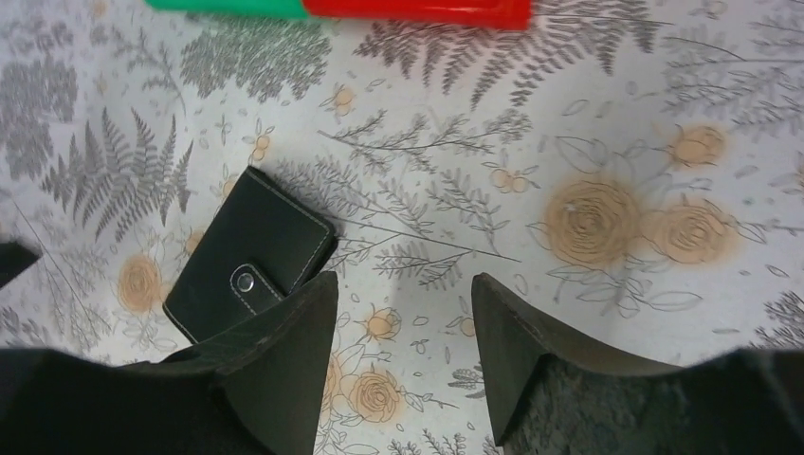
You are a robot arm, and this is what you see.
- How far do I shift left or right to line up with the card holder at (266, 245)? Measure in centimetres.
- 7.7 cm left or so.
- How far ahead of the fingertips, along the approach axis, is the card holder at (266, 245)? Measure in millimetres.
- 59 mm along the approach axis.
